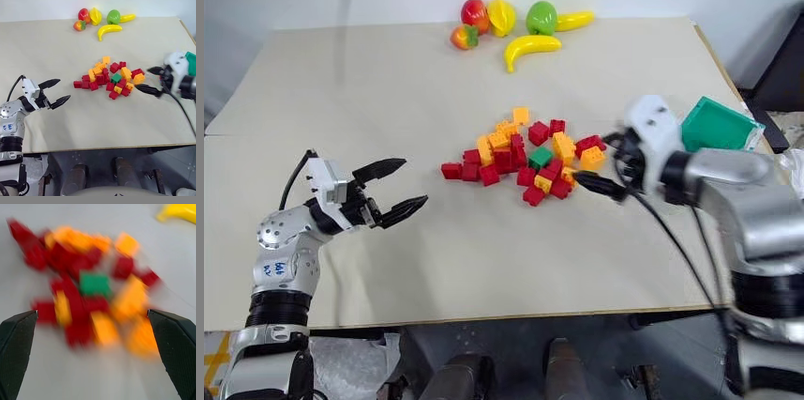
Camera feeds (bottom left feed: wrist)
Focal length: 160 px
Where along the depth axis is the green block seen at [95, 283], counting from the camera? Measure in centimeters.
20.9 cm

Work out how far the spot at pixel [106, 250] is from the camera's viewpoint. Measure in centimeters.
27.5 cm

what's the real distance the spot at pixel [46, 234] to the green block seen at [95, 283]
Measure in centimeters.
12.0 cm

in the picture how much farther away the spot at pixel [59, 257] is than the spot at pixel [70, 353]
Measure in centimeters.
4.1 cm

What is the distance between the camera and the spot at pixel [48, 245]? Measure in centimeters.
23.3 cm

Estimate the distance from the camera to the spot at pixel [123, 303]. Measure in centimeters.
20.0 cm

